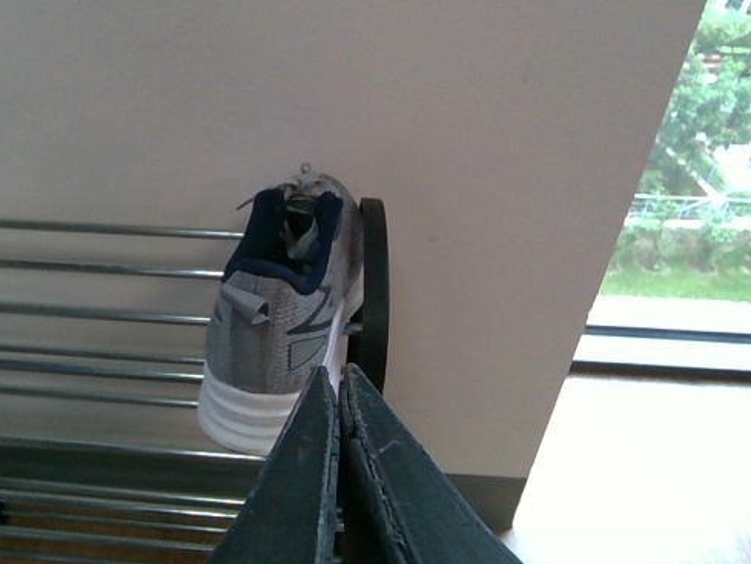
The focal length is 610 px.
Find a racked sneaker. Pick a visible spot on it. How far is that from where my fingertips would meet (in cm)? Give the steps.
Where the fingertips would meet: pixel (335, 384), depth ≈ 10.0 cm
Racked sneaker: pixel (278, 332), depth ≈ 30.9 cm
Ahead = object depth - fingertip depth = 30.9 - 10.0 = 20.9 cm
Right of the fingertips ≈ -1.2 cm
Down from the fingertips ≈ 2.1 cm
Straight-line distance = √(ahead² + right² + down²) = √(20.9² + (-1.2)² + 2.1²) = 21.0 cm
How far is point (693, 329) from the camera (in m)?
1.177
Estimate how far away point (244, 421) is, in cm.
33.2
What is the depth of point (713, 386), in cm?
109.6
